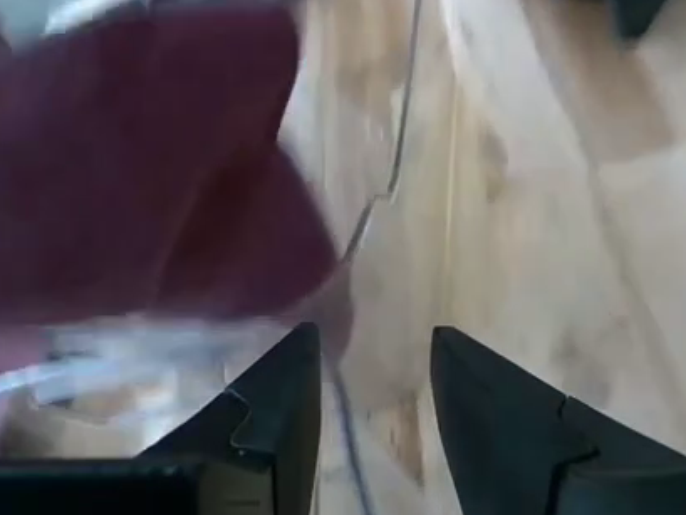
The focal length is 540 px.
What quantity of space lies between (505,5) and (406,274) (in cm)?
20.0

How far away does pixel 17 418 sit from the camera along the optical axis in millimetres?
283

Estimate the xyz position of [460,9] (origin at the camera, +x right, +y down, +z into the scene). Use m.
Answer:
(0.078, -0.166, 0.364)

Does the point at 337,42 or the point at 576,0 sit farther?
the point at 337,42

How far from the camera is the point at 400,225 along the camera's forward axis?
286mm

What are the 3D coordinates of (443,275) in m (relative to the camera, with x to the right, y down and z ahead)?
(0.047, 0.009, 0.258)

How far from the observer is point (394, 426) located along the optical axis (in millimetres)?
228

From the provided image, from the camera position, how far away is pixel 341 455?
231mm

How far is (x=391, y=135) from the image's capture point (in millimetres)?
326

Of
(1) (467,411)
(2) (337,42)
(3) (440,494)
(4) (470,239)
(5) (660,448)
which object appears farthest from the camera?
(2) (337,42)

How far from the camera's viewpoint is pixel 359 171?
31.9cm

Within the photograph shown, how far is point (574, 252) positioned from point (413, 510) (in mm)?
127

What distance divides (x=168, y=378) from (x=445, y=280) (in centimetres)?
15.6

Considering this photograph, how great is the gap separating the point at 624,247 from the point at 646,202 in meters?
0.025

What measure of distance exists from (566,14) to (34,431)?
1.252 feet

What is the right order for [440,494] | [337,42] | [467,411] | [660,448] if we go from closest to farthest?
[660,448] < [467,411] < [440,494] < [337,42]

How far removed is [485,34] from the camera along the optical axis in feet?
1.114

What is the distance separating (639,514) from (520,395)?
1.10 inches

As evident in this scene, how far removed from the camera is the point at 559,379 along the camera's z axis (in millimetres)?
211

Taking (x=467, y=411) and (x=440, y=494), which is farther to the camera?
(x=440, y=494)

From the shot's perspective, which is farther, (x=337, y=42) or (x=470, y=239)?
(x=337, y=42)

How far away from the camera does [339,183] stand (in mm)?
321

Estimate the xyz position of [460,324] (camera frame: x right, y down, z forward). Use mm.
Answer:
(52, 30, 241)
